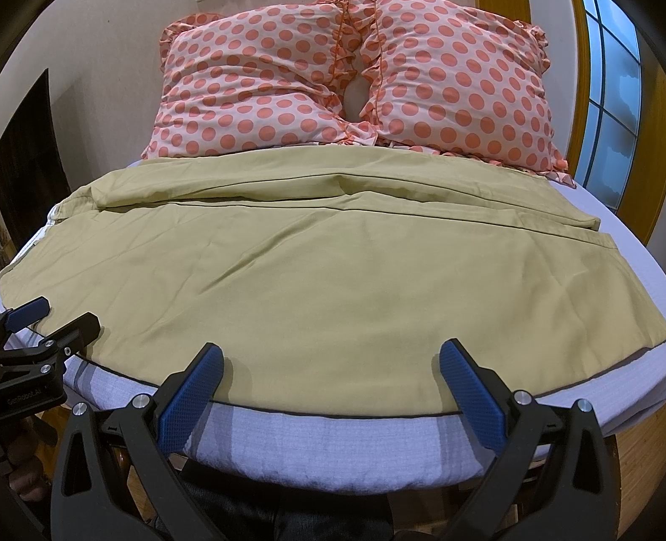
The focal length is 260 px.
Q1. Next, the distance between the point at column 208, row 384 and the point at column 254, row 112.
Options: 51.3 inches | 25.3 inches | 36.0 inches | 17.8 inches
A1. 17.8 inches

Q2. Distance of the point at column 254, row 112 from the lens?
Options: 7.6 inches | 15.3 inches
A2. 15.3 inches

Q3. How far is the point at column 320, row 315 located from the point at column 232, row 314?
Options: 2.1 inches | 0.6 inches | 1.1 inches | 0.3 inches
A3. 2.1 inches

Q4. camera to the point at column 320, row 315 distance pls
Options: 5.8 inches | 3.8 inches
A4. 5.8 inches

